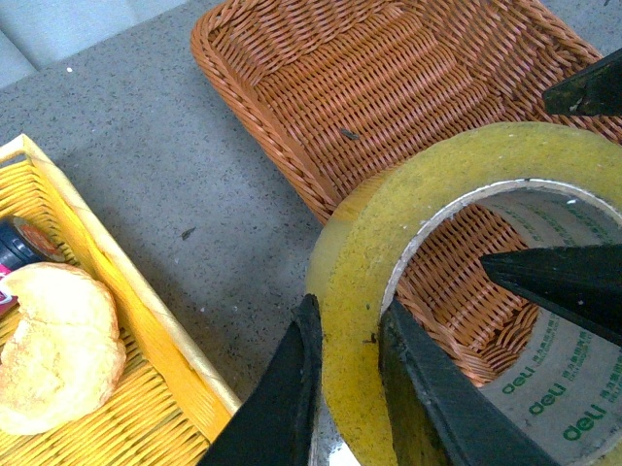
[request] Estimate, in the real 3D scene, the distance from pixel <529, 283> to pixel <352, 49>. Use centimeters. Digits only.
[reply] 30.3
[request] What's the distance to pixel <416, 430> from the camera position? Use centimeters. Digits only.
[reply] 7.3
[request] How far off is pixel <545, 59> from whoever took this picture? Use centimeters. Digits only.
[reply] 30.1
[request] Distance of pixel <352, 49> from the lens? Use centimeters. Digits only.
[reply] 34.8
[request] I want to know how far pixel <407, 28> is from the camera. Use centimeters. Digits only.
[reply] 35.3
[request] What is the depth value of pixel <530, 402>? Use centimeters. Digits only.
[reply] 12.7
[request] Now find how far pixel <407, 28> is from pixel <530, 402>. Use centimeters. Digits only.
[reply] 33.6
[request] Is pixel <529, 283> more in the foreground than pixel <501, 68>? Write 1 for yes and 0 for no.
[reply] 1
